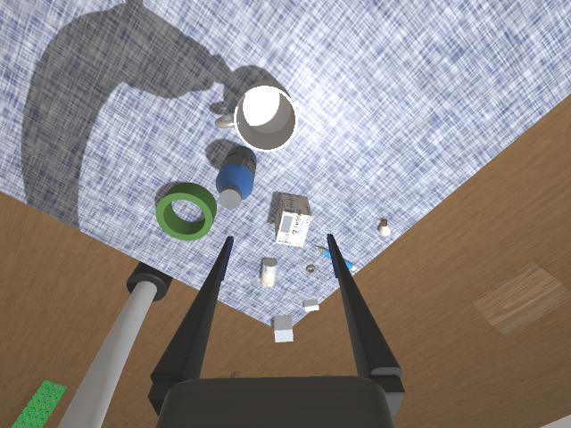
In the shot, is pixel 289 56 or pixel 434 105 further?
pixel 434 105

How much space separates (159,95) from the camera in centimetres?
45.6

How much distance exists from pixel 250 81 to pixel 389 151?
0.919 feet

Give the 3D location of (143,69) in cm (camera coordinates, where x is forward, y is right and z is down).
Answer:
(43.6, -22.5, -22.9)

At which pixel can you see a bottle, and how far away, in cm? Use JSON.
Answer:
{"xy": [236, 176], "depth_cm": 39.4}

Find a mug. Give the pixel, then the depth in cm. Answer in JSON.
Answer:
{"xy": [263, 117], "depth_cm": 47.6}

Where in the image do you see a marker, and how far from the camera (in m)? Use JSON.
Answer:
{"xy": [326, 254], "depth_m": 0.615}

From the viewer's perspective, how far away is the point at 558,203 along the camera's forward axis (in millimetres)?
1715

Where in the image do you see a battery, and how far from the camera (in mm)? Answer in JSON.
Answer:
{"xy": [268, 272], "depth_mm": 611}

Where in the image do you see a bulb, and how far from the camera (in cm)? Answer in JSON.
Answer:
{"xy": [384, 228], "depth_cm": 58.1}

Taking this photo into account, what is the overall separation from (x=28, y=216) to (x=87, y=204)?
60.04 inches

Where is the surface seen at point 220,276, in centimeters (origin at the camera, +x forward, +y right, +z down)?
(15.4, -3.6, 3.5)

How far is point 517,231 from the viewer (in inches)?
71.15

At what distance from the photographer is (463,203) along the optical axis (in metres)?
1.686

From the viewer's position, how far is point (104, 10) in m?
0.397

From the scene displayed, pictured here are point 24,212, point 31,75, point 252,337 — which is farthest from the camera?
point 252,337

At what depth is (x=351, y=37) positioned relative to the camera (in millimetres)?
426

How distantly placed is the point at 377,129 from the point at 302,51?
0.187 meters

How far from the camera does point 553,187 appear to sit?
1.657 metres

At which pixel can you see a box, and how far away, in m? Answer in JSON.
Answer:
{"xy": [292, 219], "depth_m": 0.492}

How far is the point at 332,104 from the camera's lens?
47.4 cm

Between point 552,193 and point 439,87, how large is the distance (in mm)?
1822

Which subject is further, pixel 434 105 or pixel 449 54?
pixel 434 105
